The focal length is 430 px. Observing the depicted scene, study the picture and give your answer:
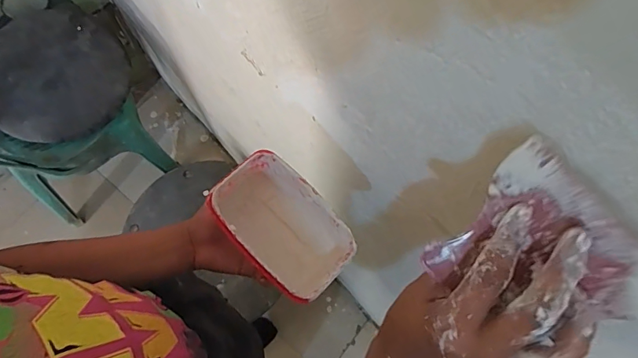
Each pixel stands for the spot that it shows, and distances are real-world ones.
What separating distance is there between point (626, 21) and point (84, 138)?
1.158 m

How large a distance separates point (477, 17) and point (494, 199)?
0.372ft

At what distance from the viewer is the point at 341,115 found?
52.7 centimetres

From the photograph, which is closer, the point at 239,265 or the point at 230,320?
the point at 239,265

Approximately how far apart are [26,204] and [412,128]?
1591 mm

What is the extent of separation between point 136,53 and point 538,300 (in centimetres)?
159.7

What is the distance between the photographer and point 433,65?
31.8 cm

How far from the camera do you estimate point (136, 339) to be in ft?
1.053

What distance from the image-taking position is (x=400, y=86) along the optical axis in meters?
0.374

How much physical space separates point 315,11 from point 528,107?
8.56 inches

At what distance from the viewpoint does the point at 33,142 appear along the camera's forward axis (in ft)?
3.559

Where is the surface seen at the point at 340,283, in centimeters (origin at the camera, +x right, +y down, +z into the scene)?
(7.3, 36.7, 152.2)

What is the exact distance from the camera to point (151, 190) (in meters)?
1.232

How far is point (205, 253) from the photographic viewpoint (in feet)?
1.713

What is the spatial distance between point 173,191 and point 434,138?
100.7cm

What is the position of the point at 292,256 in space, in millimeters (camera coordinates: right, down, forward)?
(-32, 94, 518)

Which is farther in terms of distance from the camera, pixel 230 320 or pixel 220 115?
pixel 220 115

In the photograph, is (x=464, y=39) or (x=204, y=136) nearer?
(x=464, y=39)

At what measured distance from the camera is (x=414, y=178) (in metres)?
0.482

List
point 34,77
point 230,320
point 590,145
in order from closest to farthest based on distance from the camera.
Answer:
point 590,145 < point 230,320 < point 34,77

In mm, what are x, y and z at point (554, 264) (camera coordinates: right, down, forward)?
(133, 48, 249)

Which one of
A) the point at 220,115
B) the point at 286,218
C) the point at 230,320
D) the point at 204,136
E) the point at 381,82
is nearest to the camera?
the point at 381,82

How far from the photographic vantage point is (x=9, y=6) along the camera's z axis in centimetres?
107.4
